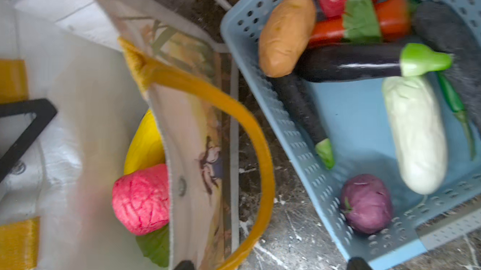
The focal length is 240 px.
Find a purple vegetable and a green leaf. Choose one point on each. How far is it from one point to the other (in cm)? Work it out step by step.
Purple vegetable: at (367, 205), depth ≈ 24.8 cm
Green leaf: at (360, 19), depth ≈ 26.5 cm
Difference in the image plane ≈ 18.6 cm
Depth difference = 26.5 − 24.8 = 1.7 cm
Total distance = √(difference in the image plane² + depth difference²) = √(18.6² + 1.7²) = 18.7 cm
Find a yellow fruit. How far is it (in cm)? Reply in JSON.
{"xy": [145, 152], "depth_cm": 29.9}
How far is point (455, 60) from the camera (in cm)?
22.8
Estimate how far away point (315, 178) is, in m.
0.269
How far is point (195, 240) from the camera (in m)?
0.200
